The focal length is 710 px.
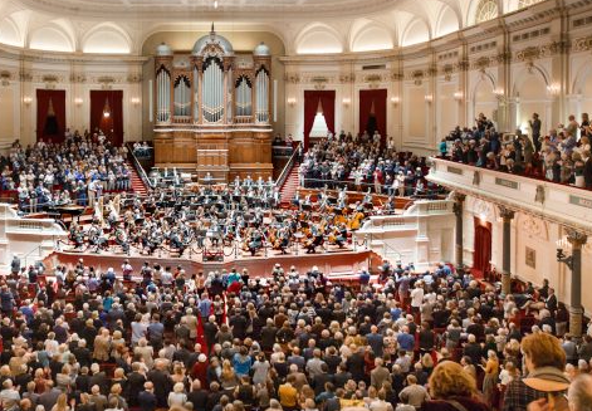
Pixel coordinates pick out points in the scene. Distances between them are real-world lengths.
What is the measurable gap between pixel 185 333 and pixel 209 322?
2.34ft

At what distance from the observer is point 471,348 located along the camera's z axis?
12.3m

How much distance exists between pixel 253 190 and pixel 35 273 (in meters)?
10.8

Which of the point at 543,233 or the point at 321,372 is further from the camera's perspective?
the point at 543,233

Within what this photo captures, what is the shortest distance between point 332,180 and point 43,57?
47.5ft

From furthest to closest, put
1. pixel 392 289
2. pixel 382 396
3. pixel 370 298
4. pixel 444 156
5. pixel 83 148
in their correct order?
pixel 83 148, pixel 444 156, pixel 392 289, pixel 370 298, pixel 382 396

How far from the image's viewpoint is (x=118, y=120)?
112 feet

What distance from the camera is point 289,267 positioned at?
21.9 m

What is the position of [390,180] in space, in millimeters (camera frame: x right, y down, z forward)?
(3541, -940, 27831)

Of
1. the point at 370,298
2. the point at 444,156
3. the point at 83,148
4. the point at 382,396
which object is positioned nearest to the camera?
the point at 382,396

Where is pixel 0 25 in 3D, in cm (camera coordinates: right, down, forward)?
(-1256, -767, 2936)

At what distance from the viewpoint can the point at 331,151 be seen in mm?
31660

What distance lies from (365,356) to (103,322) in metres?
5.37

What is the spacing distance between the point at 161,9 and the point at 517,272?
65.1 ft

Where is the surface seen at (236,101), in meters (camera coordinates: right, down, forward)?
(-2.78, -4.84, 33.17)

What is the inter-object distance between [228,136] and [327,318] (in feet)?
60.4

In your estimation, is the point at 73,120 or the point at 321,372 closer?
the point at 321,372

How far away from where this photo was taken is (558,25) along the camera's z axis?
2028 cm

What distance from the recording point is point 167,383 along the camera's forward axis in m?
10.3

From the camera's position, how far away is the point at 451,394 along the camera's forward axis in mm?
3682

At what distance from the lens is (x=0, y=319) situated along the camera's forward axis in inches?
571

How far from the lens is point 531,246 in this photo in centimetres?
2167

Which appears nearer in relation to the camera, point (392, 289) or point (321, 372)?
point (321, 372)
